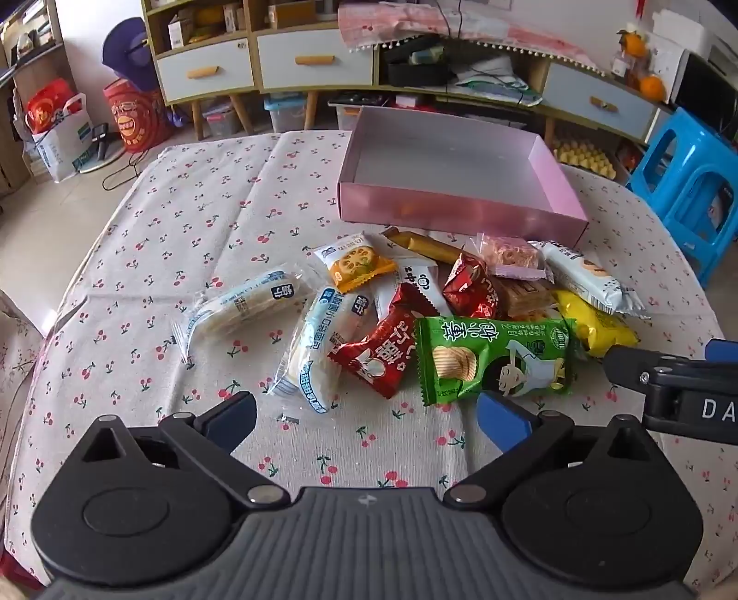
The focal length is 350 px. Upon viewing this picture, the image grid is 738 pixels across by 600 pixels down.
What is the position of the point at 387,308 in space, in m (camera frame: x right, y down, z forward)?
(0.016, -0.004, 0.249)

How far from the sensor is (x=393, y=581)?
39 mm

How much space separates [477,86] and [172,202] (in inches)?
37.19

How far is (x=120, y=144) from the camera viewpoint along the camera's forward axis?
1.109m

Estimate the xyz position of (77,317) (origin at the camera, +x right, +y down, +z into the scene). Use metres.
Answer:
(-0.292, 0.004, 0.256)

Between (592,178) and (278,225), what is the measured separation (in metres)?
0.454

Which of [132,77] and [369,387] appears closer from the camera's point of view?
[369,387]

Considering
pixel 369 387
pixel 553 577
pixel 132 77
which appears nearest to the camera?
pixel 553 577

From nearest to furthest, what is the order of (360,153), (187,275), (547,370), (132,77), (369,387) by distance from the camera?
(547,370), (369,387), (187,275), (360,153), (132,77)

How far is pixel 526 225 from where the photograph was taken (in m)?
0.294

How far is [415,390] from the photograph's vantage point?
0.743ft

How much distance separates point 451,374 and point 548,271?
110 millimetres

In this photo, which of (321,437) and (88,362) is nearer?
(321,437)

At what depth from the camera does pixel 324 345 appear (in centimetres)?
22.0

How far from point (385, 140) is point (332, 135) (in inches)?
2.91

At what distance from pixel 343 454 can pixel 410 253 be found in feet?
0.570

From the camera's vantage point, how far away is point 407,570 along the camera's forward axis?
1.61 inches

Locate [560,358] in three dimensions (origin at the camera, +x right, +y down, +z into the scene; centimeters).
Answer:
(12.5, 2.9, 19.5)

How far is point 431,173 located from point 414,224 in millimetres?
109

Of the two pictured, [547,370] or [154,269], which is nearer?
[547,370]

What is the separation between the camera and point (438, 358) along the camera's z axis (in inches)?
8.17

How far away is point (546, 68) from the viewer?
74.5 cm

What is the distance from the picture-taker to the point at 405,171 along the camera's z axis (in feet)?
1.229
